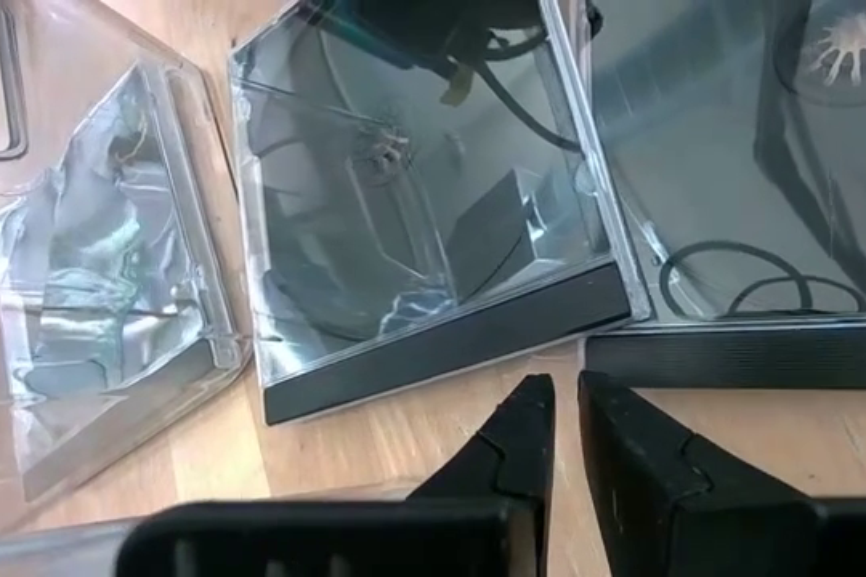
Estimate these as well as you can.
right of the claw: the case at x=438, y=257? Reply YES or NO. NO
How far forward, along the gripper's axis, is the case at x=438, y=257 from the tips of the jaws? 5.2 cm
